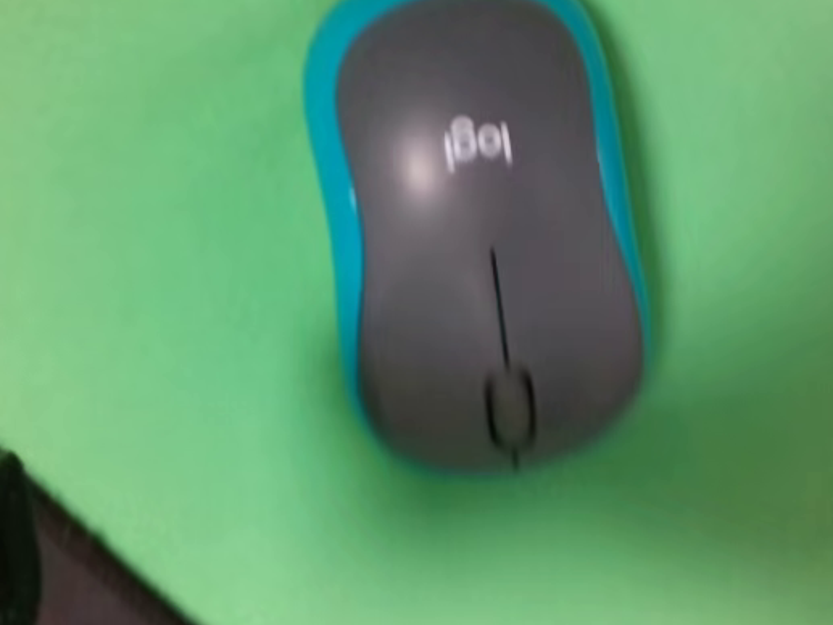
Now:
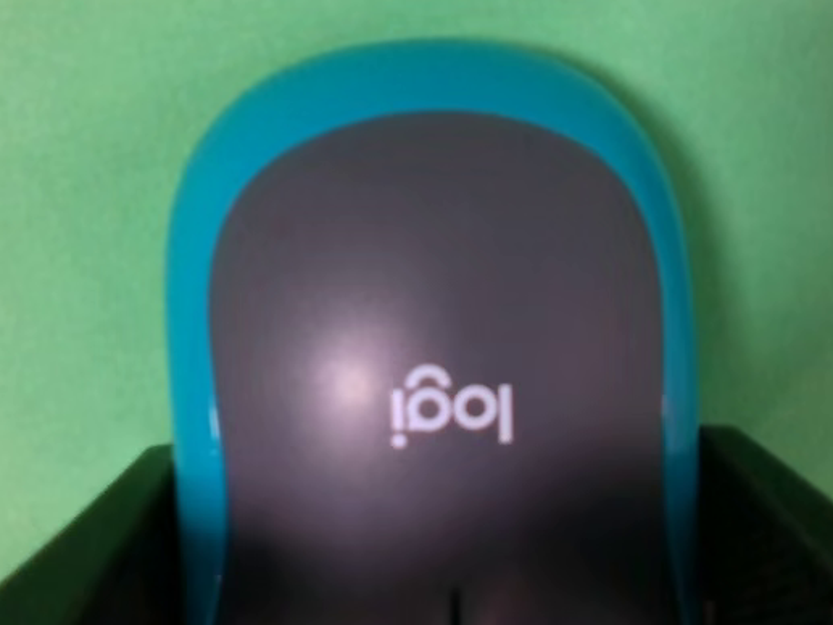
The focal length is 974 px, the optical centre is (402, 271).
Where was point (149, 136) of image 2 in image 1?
[275, 27]
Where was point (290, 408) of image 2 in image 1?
[372, 166]
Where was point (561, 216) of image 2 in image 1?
[528, 53]
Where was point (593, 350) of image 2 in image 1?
[548, 130]
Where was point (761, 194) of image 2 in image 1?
[662, 58]
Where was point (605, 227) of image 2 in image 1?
[554, 60]
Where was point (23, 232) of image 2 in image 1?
[198, 90]
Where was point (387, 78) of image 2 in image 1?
out of view
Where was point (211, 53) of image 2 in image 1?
out of view
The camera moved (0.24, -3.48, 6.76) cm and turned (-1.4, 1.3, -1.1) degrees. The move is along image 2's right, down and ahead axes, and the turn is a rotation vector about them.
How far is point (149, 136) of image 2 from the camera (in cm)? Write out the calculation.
Match in image 1: (275, 27)
Lens distortion: small
With the camera's turn undone = (275, 27) rotated by (1.4, -1.3, 1.1) degrees = (257, -2)
Parallax in y = -2 - 136 = -138 px
Pixels from centre = -2 - 271 = -273 px
Depth = (focal length * move down - pixels from centre * move ahead) / parallax = (974 * (-3.48) - (-273) * 6.76) / (-138) = (-3389.52 - (-1845.48)) / (-138) = -1544.04 / (-138) = 11.2 cm
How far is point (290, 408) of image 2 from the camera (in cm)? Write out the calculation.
Match in image 1: (372, 166)
Lens distortion: small
With the camera's turn undone = (372, 166) rotated by (1.4, -1.3, 1.1) degrees = (352, 141)
Parallax in y = 141 - 408 = -267 px
Pixels from centre = 141 - 271 = -130 px
Depth = (focal length * move down - pixels from centre * move ahead) / parallax = (974 * (-3.48) - (-130) * 6.76) / (-267) = (-3389.52 - (-878.8)) / (-267) = -2510.72 / (-267) = 9.4 cm
